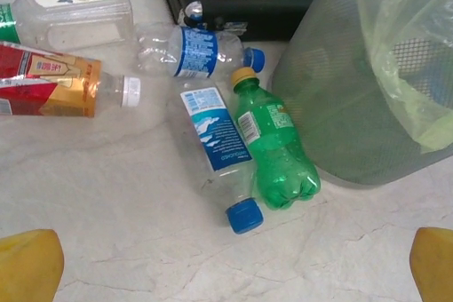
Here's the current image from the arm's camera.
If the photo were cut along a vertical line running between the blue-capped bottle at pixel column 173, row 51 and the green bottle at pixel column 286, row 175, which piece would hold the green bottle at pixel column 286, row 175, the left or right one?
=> right
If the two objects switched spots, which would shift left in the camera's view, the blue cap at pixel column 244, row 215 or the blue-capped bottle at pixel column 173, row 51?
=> the blue cap
